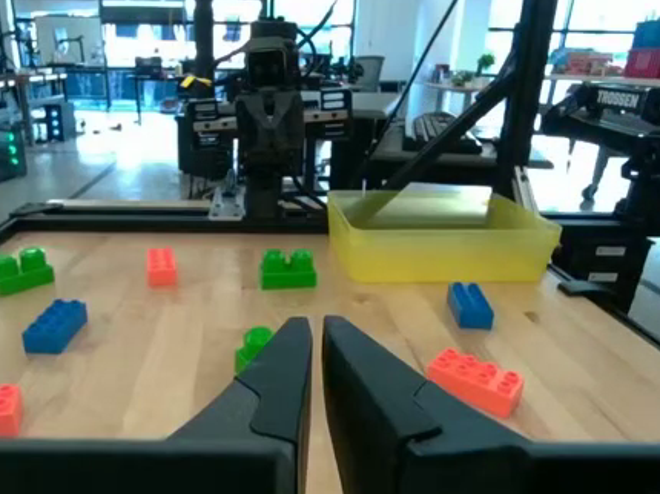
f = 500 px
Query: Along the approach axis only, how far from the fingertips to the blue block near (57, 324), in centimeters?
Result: 29.7 cm along the approach axis.
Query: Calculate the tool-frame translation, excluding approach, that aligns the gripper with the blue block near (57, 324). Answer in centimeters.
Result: The in-plane displacement from the gripper axis to the blue block near (57, 324) amounts to 19.8 cm left and 14.9 cm down.
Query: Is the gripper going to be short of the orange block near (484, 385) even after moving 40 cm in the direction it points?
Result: No.
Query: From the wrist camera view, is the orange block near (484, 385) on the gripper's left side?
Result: No.
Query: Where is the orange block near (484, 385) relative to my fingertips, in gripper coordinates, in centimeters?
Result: Go 15.0 cm right, 15.9 cm down and 21.8 cm forward.
